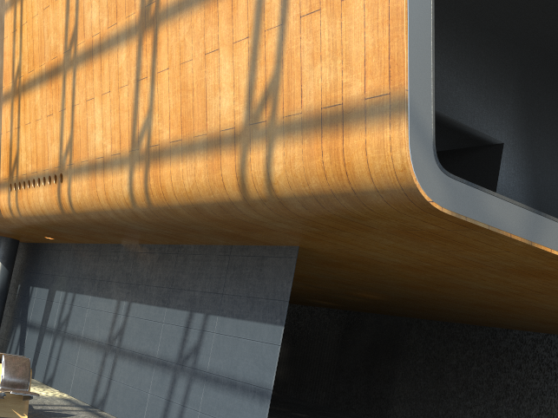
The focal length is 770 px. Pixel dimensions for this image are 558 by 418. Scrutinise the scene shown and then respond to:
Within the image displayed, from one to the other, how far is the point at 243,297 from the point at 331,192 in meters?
4.10

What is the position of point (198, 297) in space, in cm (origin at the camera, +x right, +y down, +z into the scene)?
(-123, 134, 1159)

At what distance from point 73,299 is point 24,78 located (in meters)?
4.64

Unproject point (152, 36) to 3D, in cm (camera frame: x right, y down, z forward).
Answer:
(-154, -208, 948)

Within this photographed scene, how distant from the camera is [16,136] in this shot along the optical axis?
14006 mm

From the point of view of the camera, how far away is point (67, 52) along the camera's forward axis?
11.8m

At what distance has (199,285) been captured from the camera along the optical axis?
11658mm

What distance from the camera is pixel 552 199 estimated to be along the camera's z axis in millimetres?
16693

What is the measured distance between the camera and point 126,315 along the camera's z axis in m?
13.5

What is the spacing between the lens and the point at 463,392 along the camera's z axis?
20.2m

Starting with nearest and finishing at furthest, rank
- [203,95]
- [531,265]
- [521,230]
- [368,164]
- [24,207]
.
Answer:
[368,164], [521,230], [531,265], [203,95], [24,207]

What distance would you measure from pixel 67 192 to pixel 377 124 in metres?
7.04

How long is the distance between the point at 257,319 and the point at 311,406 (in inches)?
554

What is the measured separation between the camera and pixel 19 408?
1092 cm

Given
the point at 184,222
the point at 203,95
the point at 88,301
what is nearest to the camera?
the point at 203,95

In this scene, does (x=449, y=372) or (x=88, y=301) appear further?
(x=449, y=372)

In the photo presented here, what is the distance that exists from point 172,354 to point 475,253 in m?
5.71

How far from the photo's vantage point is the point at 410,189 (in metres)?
6.09

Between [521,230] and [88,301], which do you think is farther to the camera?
[88,301]

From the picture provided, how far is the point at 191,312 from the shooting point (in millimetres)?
11651

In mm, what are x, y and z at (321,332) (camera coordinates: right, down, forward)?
(1432, 4169, 25544)

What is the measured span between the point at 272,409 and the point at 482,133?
9031 mm

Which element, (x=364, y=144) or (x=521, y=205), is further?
(x=521, y=205)
